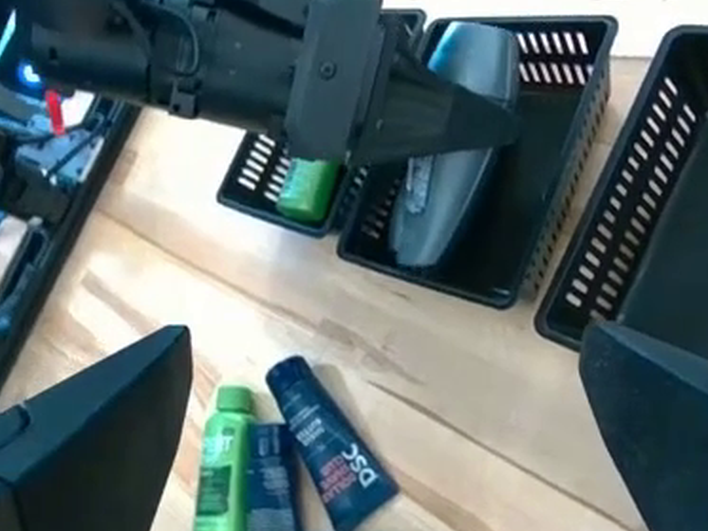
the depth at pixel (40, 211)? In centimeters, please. Estimated at 60.3 centimeters.
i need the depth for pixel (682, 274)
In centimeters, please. I'd say 29.3 centimeters.
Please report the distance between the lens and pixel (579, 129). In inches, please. Its depth is about 11.8 inches.
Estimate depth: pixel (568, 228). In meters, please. About 0.333 meters from the camera.
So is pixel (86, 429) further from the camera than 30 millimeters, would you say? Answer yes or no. yes
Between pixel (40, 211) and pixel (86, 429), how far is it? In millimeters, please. It comes to 606 millimeters.
